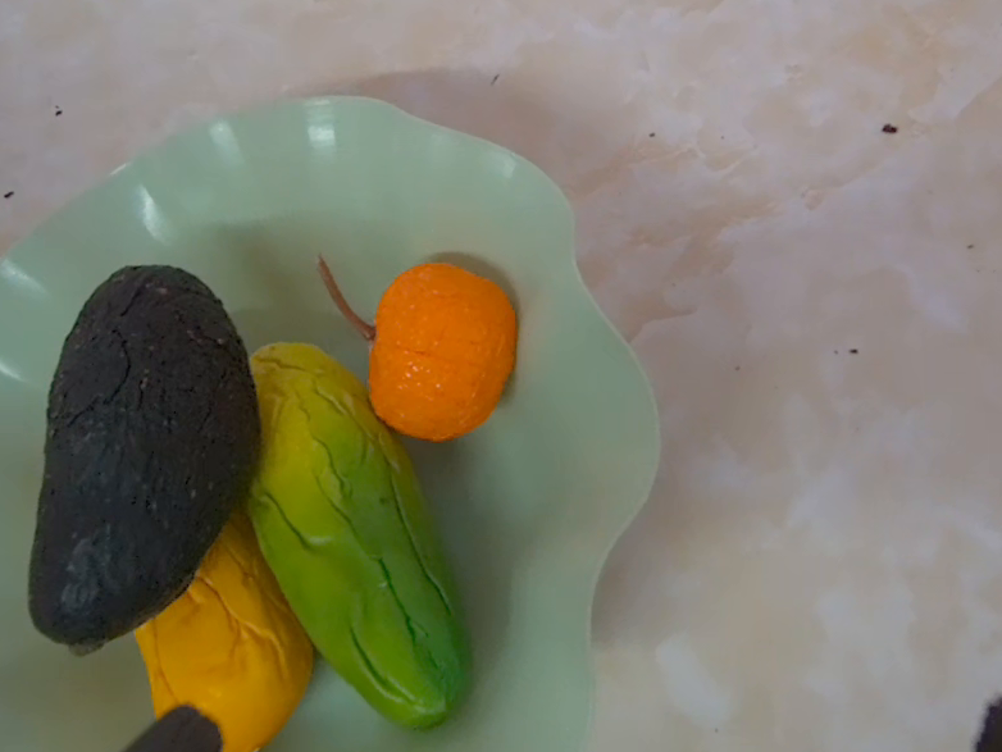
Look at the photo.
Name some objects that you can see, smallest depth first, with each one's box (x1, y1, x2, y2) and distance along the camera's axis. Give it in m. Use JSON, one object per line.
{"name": "green mango", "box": [247, 343, 470, 729], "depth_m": 0.240}
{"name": "orange fruit", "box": [323, 263, 518, 442], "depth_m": 0.251}

